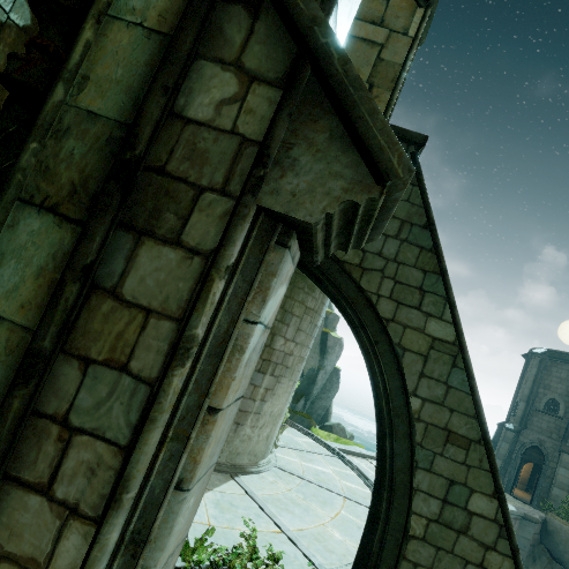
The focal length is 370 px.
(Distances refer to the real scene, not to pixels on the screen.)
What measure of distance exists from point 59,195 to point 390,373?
15.5 feet

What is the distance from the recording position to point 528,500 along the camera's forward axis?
23.1m

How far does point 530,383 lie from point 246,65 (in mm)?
29112

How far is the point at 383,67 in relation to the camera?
240 inches

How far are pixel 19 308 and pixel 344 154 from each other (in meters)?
1.56

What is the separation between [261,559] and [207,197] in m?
7.48

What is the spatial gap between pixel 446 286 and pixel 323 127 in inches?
171

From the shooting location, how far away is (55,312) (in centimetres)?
157

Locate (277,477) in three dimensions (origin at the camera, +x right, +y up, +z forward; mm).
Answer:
(-198, -5894, 10926)

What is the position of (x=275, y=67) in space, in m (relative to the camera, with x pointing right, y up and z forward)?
(-0.04, 0.99, 1.77)

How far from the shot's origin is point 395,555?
4.84 meters

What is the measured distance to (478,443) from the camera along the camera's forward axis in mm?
4951

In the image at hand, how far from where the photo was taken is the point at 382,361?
533cm

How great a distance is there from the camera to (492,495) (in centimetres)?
481

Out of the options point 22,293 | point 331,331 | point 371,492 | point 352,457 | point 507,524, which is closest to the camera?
point 22,293

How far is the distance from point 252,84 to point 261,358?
9.18 m

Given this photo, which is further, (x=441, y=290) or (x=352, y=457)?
(x=352, y=457)

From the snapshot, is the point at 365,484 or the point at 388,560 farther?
the point at 365,484

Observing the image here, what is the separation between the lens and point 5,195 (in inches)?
66.2

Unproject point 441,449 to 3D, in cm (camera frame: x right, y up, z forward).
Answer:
(220, -232, 497)

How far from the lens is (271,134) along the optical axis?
5.50ft

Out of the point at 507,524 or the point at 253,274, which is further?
the point at 507,524

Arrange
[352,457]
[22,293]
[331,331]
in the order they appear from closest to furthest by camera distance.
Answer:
1. [22,293]
2. [352,457]
3. [331,331]
